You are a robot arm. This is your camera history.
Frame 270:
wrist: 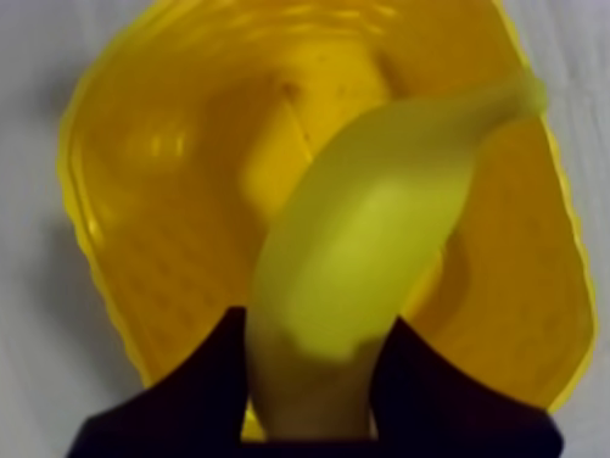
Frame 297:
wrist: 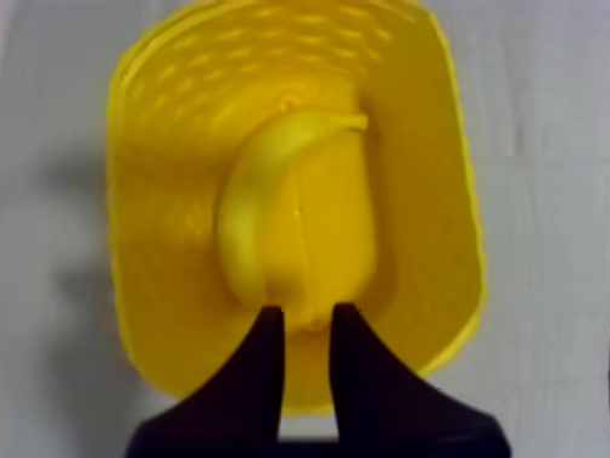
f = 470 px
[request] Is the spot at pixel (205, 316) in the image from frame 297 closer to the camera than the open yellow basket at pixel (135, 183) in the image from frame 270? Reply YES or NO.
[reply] NO
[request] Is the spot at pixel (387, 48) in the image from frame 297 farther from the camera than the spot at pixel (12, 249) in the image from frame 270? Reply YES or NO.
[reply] NO
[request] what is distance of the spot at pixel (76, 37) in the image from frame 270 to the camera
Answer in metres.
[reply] 0.292
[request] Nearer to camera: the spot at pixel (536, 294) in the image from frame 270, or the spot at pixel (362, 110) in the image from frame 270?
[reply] spot at pixel (536, 294) in the image from frame 270
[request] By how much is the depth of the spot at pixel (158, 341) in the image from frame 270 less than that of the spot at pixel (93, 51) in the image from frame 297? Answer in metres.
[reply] 0.173
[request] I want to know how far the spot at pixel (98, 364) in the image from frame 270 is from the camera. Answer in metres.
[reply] 0.339
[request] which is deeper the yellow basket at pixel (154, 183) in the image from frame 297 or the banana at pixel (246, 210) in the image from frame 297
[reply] banana
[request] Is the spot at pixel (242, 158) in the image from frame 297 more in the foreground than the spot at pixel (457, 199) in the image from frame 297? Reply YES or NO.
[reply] NO
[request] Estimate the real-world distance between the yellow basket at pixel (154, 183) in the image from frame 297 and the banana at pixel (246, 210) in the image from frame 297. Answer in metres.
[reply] 0.076
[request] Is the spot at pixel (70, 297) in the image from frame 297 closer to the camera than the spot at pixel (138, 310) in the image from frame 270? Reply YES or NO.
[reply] NO
